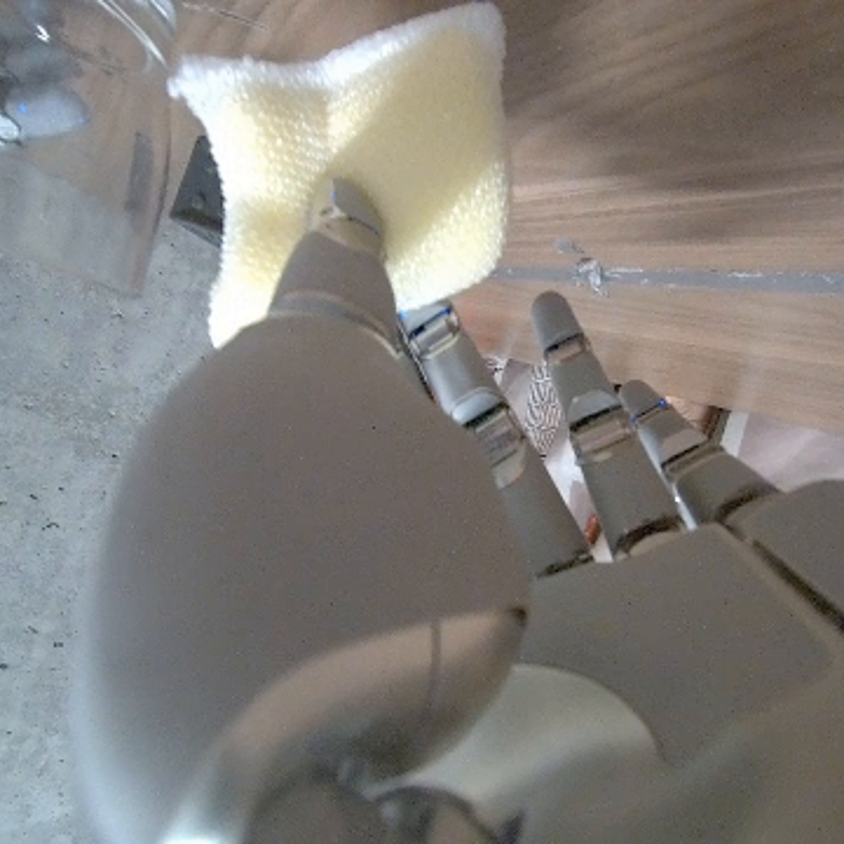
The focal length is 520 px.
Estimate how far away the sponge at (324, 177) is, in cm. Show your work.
Real size ≈ 6.7 cm
Edges: (226, 197), (502, 143)
Size in pixels = √((502 - 226)² + (197 - 143)²) = 281 px
Depth = focal length × real size / size in pixels = 520 × 6.7 / 281 = 12.4 cm
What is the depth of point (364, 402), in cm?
6.1
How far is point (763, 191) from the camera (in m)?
0.173
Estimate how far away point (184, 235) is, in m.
0.720
